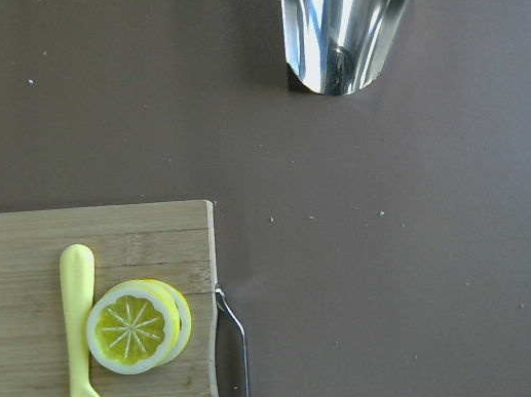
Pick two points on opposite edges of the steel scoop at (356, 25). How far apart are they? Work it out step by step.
Actual span ~ 8.3 cm
Edge pixels: (282, 25), (399, 25)
Span in pixels = 399 - 282 = 117 px
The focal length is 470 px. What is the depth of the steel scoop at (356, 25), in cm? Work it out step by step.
Distance from the camera = focal length * actual span / span in pixels = 470 * 8.3 / 117 = 33.3 cm
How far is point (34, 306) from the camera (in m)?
0.326
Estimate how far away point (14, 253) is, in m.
0.329
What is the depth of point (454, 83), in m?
0.359
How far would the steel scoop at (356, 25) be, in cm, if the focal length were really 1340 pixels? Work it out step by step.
Distance from the camera = focal length * actual span / span in pixels = 1340 * 8.3 / 117 = 95.1 cm
